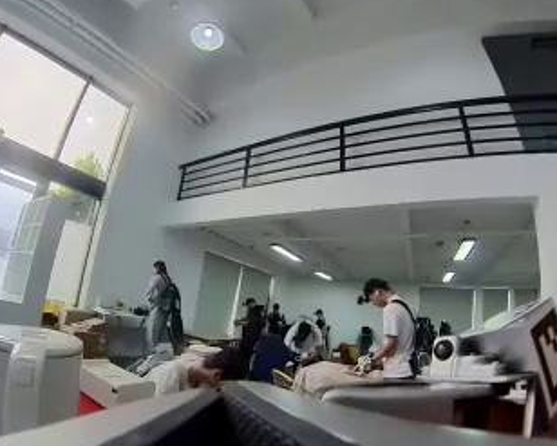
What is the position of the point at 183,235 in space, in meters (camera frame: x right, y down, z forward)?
(-1.531, 0.189, 4.252)

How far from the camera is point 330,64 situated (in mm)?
3716

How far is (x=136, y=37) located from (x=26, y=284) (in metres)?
3.758

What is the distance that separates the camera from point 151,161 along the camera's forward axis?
381.8cm

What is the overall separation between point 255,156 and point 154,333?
270.2cm

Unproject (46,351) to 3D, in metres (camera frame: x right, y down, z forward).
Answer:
(-0.207, 0.116, 0.171)

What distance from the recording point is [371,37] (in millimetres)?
3528

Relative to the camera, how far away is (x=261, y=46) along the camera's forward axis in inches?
158.23

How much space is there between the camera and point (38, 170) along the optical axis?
2.491 m

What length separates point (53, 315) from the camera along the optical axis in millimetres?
2171

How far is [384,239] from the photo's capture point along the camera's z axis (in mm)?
3926

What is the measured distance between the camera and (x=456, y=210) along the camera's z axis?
286.1 cm

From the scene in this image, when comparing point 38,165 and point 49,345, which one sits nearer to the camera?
point 49,345

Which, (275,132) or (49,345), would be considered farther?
(275,132)

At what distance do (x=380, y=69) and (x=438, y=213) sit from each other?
188.0 cm

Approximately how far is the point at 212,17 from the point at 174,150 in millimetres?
2154

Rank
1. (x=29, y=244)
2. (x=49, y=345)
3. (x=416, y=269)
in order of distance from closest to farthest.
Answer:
(x=49, y=345)
(x=29, y=244)
(x=416, y=269)

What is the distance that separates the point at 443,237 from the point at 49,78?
18.251ft

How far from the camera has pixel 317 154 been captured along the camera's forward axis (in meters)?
3.343

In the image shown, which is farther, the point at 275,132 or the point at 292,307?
the point at 292,307

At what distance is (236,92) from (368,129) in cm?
243.5

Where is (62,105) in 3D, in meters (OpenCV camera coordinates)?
(-2.761, -1.705, 2.809)

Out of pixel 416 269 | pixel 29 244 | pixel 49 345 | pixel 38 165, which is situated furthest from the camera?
pixel 416 269
